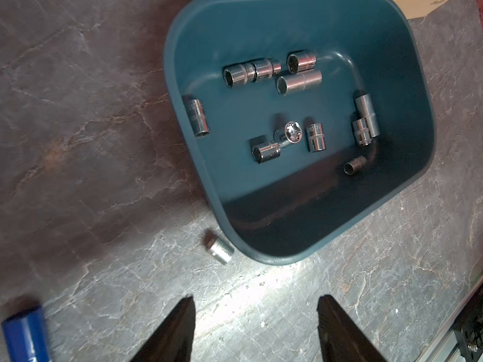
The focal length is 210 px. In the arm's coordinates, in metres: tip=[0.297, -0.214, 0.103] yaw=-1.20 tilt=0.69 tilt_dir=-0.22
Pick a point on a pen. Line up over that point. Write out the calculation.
Pen: pixel (24, 341)
Going straight down, the gripper lands at: (210, 258)
Gap right in the image ≈ -0.109 m
Gap up in the image ≈ -0.030 m
Image right, in the arm's axes = (cos(yaw), sin(yaw)) = (cos(-1.20), sin(-1.20)) = (0.362, -0.932)
Image up, in the arm's axes = (-sin(yaw), cos(yaw)) = (0.932, 0.362)
Move = gap right × image right + gap up × image up = -0.109 × (0.362, -0.932) + (-0.030) × (0.932, 0.362) = (-0.067, 0.091) m
New position = tip + move = (0.297, -0.214) + (-0.067, 0.091) = (0.230, -0.123) m
Length of the move = √((-0.067)² + 0.091²) = 0.113 m
Already lined up (within 0.02 m)? 0.113 ≥ 0.02, so no
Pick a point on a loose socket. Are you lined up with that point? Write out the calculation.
Loose socket: pixel (221, 250)
Going straight down, the gripper lands at: (210, 258)
Gap right in the image ≈ 0.005 m
Gap up in the image ≈ 0.009 m
Image right, in the arm's axes = (cos(yaw), sin(yaw)) = (cos(-1.20), sin(-1.20)) = (0.362, -0.932)
Image up, in the arm's axes = (-sin(yaw), cos(yaw)) = (0.932, 0.362)
Move = gap right × image right + gap up × image up = 0.005 × (0.362, -0.932) + 0.009 × (0.932, 0.362) = (0.010, -0.001) m
New position = tip + move = (0.297, -0.214) + (0.010, -0.001) = (0.307, -0.215) m
Length of the move = √(0.010² + (-0.001)²) = 0.010 m
Lined up (within 0.02 m)? 0.010 < 0.02, so yes
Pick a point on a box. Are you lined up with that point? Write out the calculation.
Box: pixel (404, 97)
Going straight down, the gripper lands at: (210, 258)
Gap right in the image ≈ 0.203 m
Gap up in the image ≈ 0.155 m
Image right, in the arm's axes = (cos(yaw), sin(yaw)) = (cos(-1.20), sin(-1.20)) = (0.362, -0.932)
Image up, in the arm's axes = (-sin(yaw), cos(yaw)) = (0.932, 0.362)
Move = gap right × image right + gap up × image up = 0.203 × (0.362, -0.932) + 0.155 × (0.932, 0.362) = (0.218, -0.133) m
New position = tip + move = (0.297, -0.214) + (0.218, -0.133) = (0.515, -0.347) m
Length of the move = √(0.218² + (-0.133)²) = 0.255 m
Lined up (within 0.02 m)? 0.255 ≥ 0.02, so no
